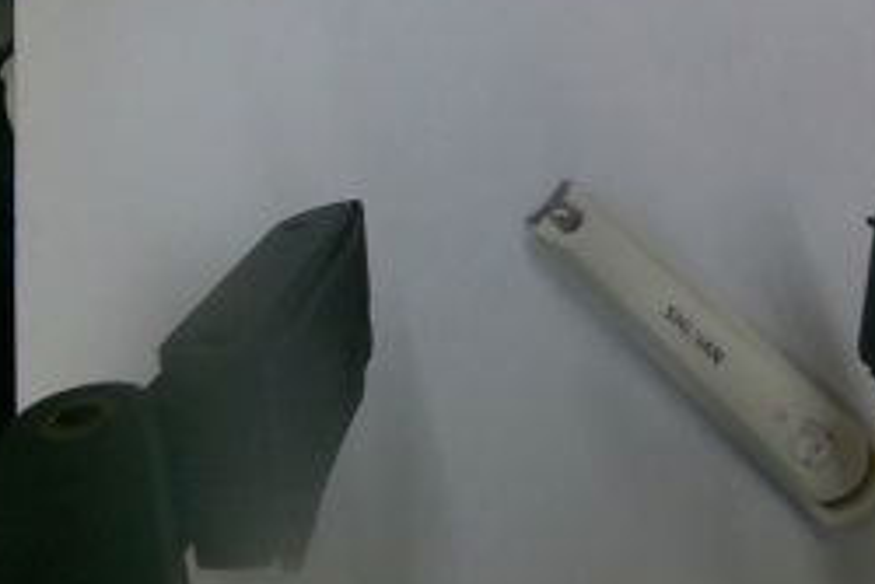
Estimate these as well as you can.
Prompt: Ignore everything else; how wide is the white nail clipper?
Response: 1.4 cm

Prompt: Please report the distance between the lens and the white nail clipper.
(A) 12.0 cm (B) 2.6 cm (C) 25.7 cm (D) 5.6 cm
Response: (A)

